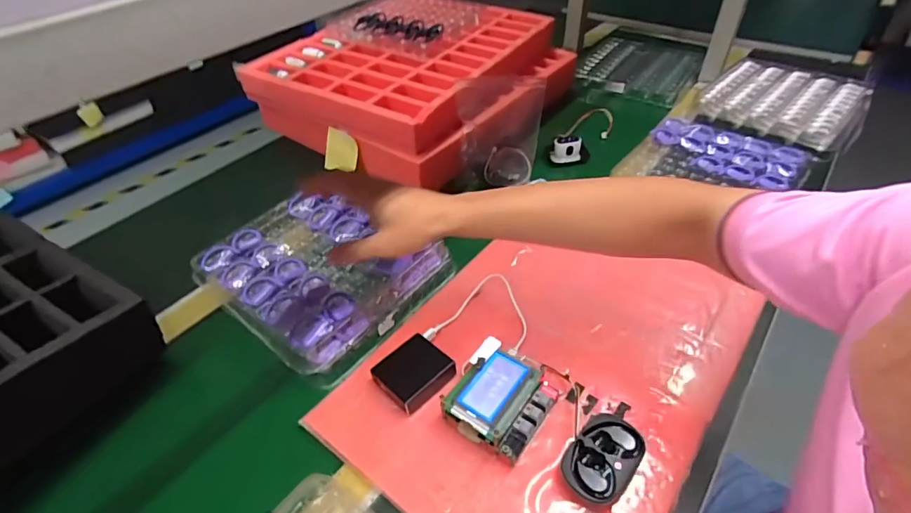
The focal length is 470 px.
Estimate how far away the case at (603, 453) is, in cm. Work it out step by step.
Opposite edges: (629, 424), (577, 495)
Actual span ≈ 8.6 cm
Span in pixels = √((629 - 577)² + (495 - 424)²) = 88 px
Depth = focal length × actual span / span in pixels = 470 × 8.6 / 88 = 45.9 cm
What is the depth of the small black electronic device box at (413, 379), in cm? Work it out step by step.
Opposite edges: (389, 396), (441, 350)
Actual span ≈ 7.9 cm
Span in pixels = √((441 - 389)² + (396 - 350)²) = 69 px
Depth = focal length × actual span / span in pixels = 470 × 7.9 / 69 = 53.8 cm
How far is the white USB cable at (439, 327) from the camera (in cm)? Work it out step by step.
Opposite edges: (421, 334), (527, 334)
Actual span ≈ 13.4 cm
Span in pixels = 527 - 421 = 106 px
Depth = focal length × actual span / span in pixels = 470 × 13.4 / 106 = 59.4 cm
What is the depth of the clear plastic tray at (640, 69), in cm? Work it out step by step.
Opposite edges: (583, 52), (696, 80)
Actual span ≈ 28.8 cm
Span in pixels = √((696 - 583)² + (80 - 52)²) = 116 px
Depth = focal length × actual span / span in pixels = 470 × 28.8 / 116 = 116.7 cm
